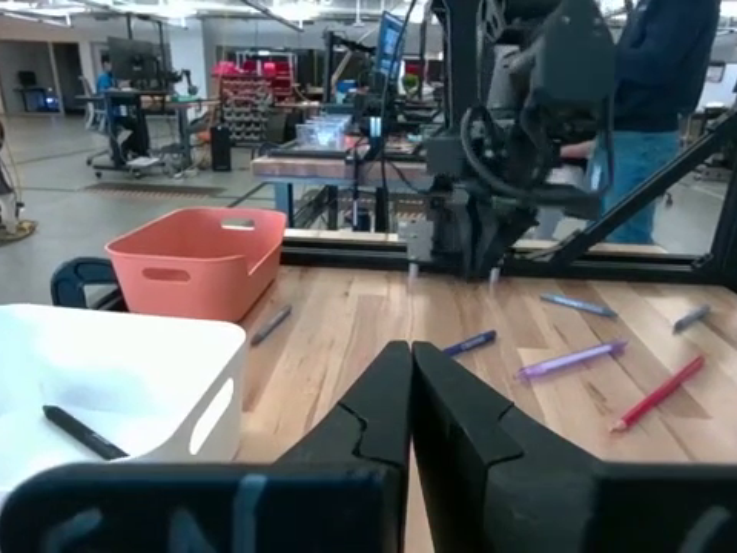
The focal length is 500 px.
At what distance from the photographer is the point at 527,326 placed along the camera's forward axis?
1.753 ft

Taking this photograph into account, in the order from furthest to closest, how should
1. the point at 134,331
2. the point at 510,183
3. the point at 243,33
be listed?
the point at 243,33 → the point at 510,183 → the point at 134,331

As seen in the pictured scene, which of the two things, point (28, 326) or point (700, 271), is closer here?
point (28, 326)

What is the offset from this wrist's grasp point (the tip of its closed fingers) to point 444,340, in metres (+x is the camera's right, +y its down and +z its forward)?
(0.066, 0.044, 0.391)

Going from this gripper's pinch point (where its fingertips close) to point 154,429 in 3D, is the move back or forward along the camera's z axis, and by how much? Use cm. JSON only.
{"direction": "forward", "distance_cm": 24.8}

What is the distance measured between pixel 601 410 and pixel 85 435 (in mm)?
381

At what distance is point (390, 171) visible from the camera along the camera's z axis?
167.9 cm

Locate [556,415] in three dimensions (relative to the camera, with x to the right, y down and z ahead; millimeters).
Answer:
(148, 109, 387)

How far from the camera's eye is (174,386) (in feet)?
1.194

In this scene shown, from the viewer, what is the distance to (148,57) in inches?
178.20

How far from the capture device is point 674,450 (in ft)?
1.146

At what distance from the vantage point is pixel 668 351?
488mm

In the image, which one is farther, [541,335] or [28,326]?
[541,335]

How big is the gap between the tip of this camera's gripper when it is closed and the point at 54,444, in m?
0.333

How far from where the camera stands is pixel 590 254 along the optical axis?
69.4 cm

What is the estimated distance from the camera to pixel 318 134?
6.567 ft

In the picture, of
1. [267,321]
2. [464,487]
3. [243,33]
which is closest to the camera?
[464,487]

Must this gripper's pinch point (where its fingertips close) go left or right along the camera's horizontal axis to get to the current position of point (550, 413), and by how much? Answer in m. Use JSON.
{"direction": "right", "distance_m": 0.133}

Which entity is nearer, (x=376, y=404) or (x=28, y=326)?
(x=376, y=404)

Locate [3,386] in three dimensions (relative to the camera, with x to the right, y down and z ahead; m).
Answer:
(-0.267, 0.080, 0.361)

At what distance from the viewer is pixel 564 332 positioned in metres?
0.520

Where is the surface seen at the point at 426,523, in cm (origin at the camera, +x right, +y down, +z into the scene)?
(3.4, 14.4, 28.9)

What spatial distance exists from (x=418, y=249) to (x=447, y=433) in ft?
2.062

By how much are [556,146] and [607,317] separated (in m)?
0.242

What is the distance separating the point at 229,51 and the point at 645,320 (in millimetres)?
4881

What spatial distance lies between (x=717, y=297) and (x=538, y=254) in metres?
0.226

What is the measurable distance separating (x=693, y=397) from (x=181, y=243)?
579 millimetres
